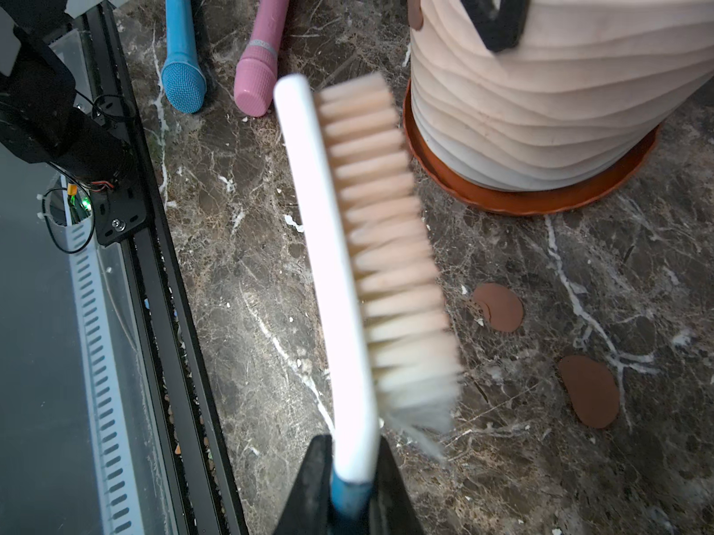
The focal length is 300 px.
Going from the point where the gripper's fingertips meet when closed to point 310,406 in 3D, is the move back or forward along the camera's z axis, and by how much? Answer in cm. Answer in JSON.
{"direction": "forward", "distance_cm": 17.4}

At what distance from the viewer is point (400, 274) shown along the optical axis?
73 mm

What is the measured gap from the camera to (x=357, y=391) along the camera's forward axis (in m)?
0.063

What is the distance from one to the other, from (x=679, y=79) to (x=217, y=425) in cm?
39.0

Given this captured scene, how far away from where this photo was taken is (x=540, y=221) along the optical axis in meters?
0.279

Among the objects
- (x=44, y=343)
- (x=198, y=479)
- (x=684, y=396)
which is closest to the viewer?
(x=684, y=396)

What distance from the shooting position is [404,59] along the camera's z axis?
35.0 cm

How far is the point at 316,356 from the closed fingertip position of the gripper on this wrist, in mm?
190

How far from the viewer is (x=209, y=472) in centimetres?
26.9

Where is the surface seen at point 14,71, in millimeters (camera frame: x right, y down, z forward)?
(-294, -158, 250)

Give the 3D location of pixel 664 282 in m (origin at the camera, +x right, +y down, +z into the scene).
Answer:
(0.247, 0.011, 0.251)

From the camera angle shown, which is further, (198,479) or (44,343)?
(44,343)

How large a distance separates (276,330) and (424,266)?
0.243 metres

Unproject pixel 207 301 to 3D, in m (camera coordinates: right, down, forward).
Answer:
(-0.159, 0.034, 0.312)

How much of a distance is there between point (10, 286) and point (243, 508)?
0.392m

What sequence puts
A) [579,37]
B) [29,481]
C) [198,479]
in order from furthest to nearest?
[29,481]
[198,479]
[579,37]

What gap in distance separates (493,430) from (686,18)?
245 mm

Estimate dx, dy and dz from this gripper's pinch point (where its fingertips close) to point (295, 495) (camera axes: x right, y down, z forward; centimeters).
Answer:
(-0.9, -1.0, -3.5)

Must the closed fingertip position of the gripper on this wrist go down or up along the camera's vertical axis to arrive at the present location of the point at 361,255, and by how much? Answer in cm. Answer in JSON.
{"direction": "up", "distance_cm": 5.6}

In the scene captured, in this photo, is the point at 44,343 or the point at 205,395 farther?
the point at 44,343

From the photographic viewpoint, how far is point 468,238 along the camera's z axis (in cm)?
28.5

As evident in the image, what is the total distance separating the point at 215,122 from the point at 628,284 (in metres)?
0.456

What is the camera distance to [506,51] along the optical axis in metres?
0.137

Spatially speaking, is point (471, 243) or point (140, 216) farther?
point (140, 216)

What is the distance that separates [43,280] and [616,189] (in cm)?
62.2

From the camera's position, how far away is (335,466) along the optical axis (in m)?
0.062

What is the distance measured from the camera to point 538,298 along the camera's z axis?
0.263m
